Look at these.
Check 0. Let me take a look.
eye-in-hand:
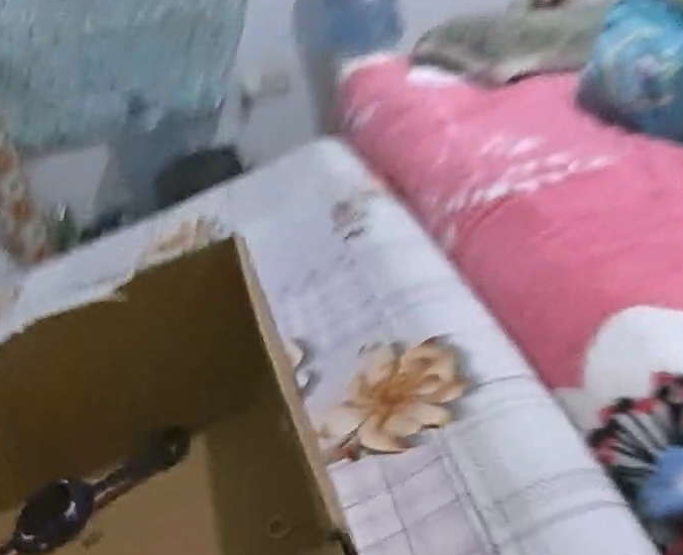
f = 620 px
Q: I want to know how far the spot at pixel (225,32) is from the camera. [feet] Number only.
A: 6.6
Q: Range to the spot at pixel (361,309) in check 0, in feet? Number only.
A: 1.4
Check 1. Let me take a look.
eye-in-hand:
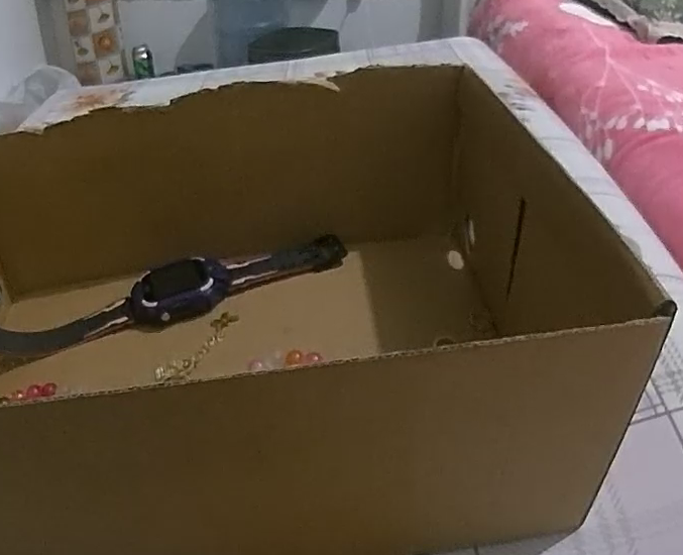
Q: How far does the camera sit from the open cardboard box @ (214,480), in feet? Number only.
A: 0.6
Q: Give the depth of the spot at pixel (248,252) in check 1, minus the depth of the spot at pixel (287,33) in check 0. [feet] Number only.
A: -5.5
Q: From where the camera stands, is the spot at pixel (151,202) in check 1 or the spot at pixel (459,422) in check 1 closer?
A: spot at pixel (459,422) in check 1
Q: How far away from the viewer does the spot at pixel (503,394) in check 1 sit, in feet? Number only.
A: 0.5
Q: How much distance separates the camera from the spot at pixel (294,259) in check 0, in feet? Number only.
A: 1.8
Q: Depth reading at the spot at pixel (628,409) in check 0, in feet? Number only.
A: 0.9
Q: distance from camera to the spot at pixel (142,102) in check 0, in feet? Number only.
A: 6.8
